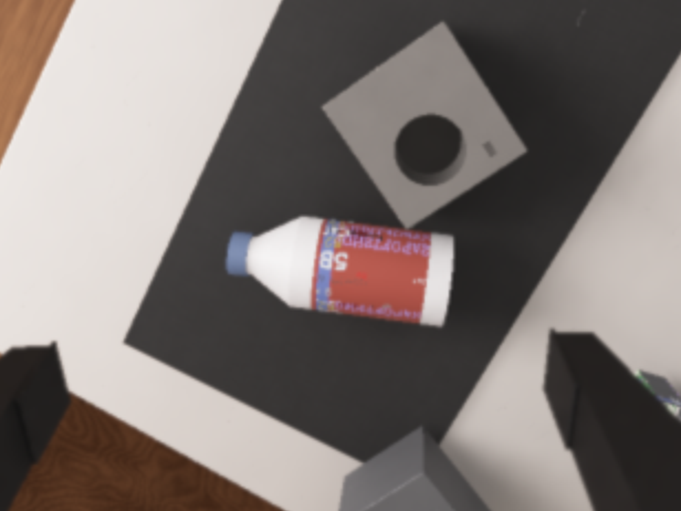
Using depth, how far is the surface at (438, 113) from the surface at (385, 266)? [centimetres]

10cm.

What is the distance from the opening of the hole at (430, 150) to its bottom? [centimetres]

5cm.

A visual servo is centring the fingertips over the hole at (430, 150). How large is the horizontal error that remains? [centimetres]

3cm.

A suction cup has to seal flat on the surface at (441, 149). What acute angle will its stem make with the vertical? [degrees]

1°.

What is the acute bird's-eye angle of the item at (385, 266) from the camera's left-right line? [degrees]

6°.

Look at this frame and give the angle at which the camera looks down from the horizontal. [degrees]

73°.

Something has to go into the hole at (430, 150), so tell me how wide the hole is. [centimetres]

4cm.

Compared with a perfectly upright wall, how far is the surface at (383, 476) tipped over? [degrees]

0°.

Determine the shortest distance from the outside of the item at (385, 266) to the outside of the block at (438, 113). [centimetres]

1cm.

